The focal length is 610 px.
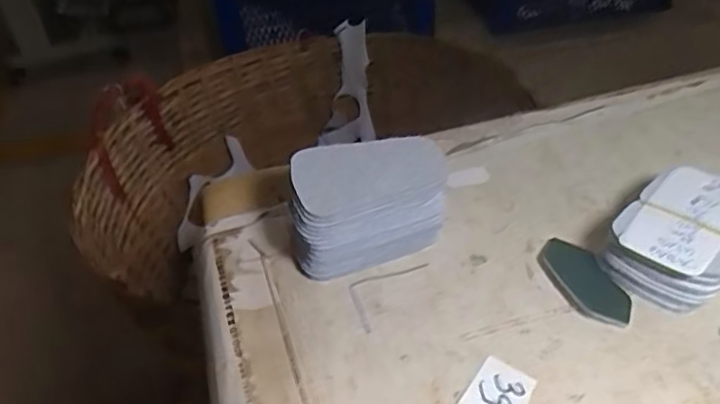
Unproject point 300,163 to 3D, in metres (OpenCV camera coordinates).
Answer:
(-0.042, -0.027, 0.426)

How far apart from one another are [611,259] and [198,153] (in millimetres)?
1027

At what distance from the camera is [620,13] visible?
2.465 meters

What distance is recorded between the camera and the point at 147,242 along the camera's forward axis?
1.166 meters

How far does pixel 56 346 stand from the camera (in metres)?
2.016

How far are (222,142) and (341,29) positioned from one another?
0.347m

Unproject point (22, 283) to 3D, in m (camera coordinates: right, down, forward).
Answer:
(-1.085, 0.262, 1.961)

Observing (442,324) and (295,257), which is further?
(295,257)

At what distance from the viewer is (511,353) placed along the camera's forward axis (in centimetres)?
37.2

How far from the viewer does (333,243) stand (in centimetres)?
40.3

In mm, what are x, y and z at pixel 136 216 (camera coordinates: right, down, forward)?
(-412, 27, 1127)

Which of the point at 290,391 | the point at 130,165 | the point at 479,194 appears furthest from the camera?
the point at 130,165

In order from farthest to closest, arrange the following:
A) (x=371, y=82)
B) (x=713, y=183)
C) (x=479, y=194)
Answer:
(x=371, y=82) → (x=479, y=194) → (x=713, y=183)

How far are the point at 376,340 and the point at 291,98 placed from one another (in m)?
0.994

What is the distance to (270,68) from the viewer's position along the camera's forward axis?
4.209 feet

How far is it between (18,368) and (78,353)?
7.98 inches

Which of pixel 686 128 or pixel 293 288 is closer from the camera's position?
pixel 293 288

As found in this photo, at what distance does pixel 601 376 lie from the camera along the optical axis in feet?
1.165

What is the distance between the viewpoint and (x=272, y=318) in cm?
40.6

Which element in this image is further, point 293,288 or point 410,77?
point 410,77

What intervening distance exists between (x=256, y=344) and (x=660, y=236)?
0.266m

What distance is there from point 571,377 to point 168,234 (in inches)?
40.79

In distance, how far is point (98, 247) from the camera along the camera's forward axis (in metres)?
1.020
